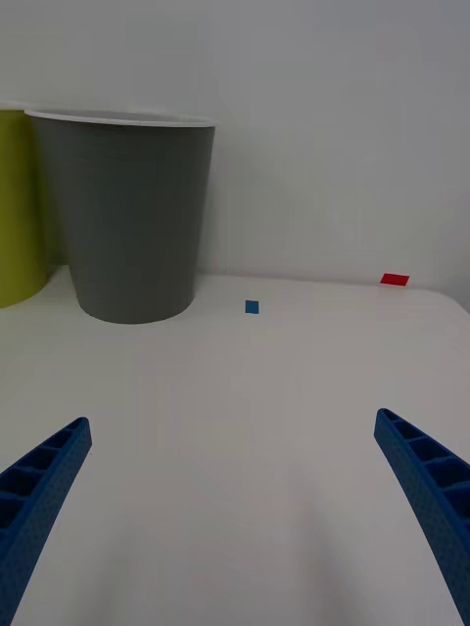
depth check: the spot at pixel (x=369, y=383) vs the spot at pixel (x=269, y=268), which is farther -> Looks like the spot at pixel (x=269, y=268).
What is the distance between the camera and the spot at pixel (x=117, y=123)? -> Roughly 0.341 m from the viewpoint.
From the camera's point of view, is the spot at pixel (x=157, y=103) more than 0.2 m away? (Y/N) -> Y
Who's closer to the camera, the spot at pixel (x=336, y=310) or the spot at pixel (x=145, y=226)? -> the spot at pixel (x=145, y=226)
